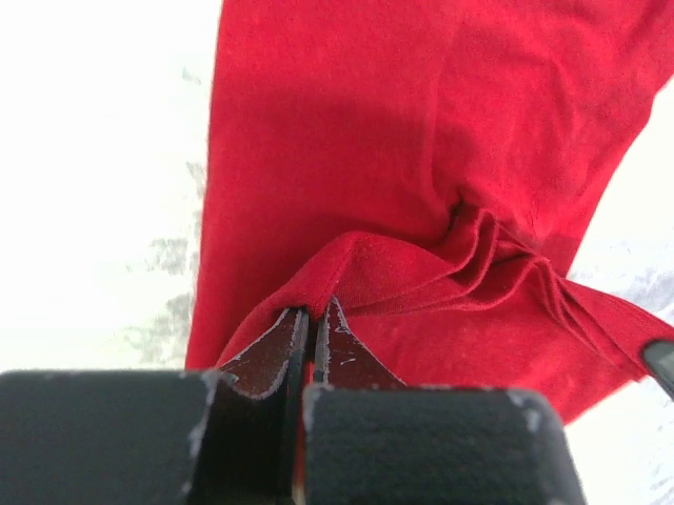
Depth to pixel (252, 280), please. That's 19.1 cm.
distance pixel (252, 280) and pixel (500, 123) Roughly 14.8 cm.
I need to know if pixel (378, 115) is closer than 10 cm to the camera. no
